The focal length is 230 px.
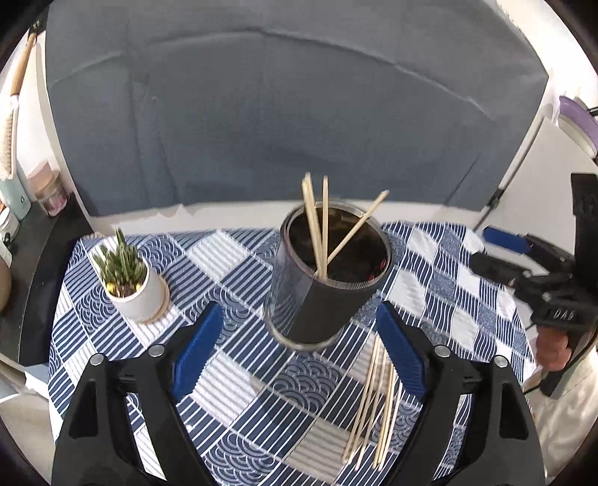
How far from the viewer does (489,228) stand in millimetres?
178

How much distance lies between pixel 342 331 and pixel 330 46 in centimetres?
40.8

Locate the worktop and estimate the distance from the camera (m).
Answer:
(232, 378), 0.239 m

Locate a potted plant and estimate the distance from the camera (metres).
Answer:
(131, 280), 0.216 metres

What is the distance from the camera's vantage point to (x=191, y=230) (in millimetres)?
446

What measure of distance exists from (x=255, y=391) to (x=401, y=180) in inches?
19.16

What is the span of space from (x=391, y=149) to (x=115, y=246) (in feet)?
1.79

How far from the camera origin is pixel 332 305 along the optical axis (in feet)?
0.62

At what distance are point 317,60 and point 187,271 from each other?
1.198 feet

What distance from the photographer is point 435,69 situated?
26.1 cm

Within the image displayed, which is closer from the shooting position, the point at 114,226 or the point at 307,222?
the point at 307,222

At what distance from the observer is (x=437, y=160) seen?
1.421 ft

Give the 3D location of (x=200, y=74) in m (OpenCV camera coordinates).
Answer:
(-0.132, -0.229, 0.229)

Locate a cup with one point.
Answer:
(321, 224)

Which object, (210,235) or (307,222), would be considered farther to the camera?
(210,235)

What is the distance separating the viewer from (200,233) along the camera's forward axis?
37.0cm

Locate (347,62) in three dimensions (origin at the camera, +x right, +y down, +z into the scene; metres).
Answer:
(0.073, -0.264, 0.254)

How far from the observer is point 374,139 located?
1.222 feet

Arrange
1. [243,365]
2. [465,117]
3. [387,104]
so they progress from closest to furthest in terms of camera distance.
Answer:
[243,365], [387,104], [465,117]

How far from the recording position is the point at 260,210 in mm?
455
